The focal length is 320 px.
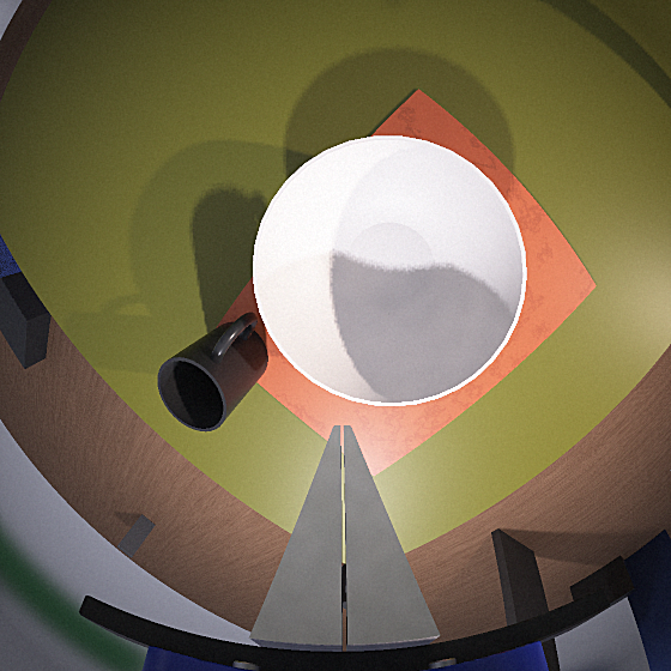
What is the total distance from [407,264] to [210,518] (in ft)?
7.279

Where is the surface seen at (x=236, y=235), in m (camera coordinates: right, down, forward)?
(-0.095, -0.096, 0.284)

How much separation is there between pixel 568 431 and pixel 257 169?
43.7cm

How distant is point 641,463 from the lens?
1127 millimetres

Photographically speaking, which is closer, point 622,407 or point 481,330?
point 481,330

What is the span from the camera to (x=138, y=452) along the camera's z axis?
5.622ft

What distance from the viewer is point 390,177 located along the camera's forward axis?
0.219 m

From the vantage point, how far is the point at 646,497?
1.195 metres

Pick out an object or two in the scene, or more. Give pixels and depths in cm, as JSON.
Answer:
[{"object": "bowl", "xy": [390, 271], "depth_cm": 26.5}, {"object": "mug", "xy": [228, 373], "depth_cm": 24.4}]

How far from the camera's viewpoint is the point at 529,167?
0.707ft

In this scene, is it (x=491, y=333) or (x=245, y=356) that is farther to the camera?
(x=245, y=356)

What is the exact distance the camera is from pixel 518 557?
4.228ft

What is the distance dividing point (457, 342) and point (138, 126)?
1.327ft

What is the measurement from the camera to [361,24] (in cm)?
19.2

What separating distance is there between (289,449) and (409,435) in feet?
0.467

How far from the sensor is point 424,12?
177 mm

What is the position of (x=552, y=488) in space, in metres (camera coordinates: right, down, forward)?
(1.152, 0.809, 1.269)
